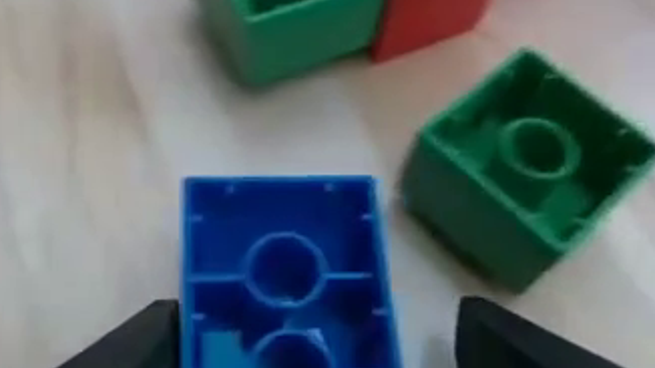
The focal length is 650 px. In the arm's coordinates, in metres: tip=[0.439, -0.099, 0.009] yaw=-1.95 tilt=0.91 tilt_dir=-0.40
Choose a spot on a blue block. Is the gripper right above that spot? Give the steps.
Blue block: pixel (288, 332)
Spot straight below the gripper: (318, 328)
Offset right in the picture ≈ -0.006 m
Offset up in the picture ≈ -0.006 m
Picture right, in the arm's axes = (cos(yaw), sin(yaw)) = (cos(-1.95), sin(-1.95)) = (-0.370, -0.929)
Picture up, in the arm's axes = (-sin(yaw), cos(yaw)) = (0.929, -0.370)
Move = offset right * picture right + offset up * picture up = -0.006 * (-0.370, -0.929) + (-0.006) * (0.929, -0.370) = (-0.003, 0.008) m
New position = tip + move = (0.439, -0.099) + (-0.003, 0.008) = (0.436, -0.091) m
Distance to move = sqrt((-0.003)^2 + 0.008^2) = 0.009 m
Lined up (within 0.02 m)? 0.009 < 0.02, so yes
